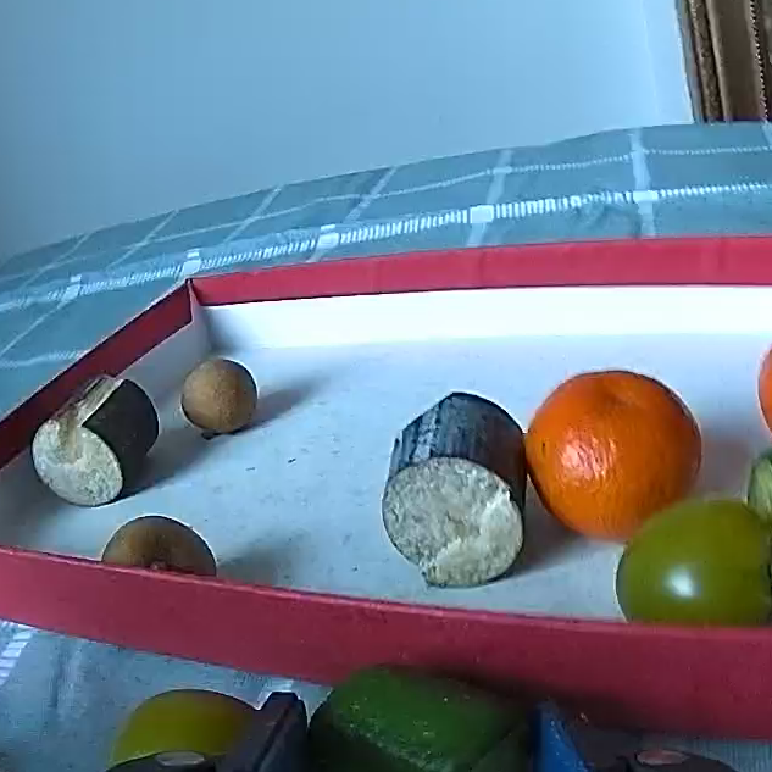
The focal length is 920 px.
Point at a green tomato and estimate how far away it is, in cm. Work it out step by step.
Pixel: (704, 562)
Edge pixels: (618, 563), (770, 563)
Span in the image = 770 − 618 = 152 px
Actual span ≈ 3.1 cm
Depth = focal length × actual span ÷ span in the image = 920 × 3.1 ÷ 152 = 18.8 cm
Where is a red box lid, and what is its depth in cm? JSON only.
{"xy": [673, 676], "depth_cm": 15.9}
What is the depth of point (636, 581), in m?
0.182
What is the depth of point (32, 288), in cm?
57.4
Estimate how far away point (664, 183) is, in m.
0.483
